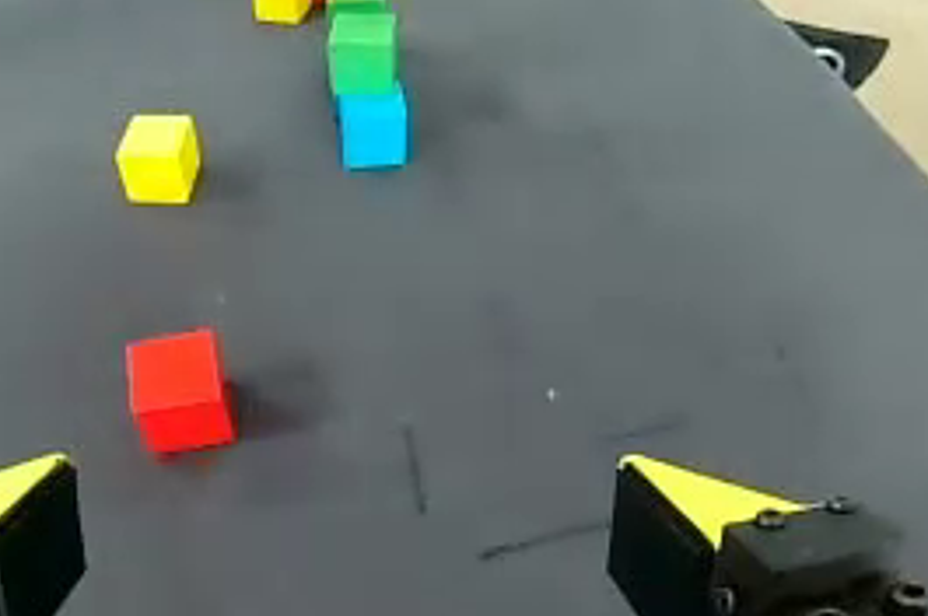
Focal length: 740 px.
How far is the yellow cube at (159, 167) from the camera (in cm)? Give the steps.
True size ≈ 4.3 cm
Edge pixels: (159, 113), (159, 204)
Size in the image = 204 - 113 = 91 px
Distance from the camera = focal length · true size / size in the image = 740 · 4.3 / 91 = 35.0 cm
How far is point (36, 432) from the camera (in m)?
0.249
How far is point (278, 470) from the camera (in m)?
0.242
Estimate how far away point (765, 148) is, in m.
0.376
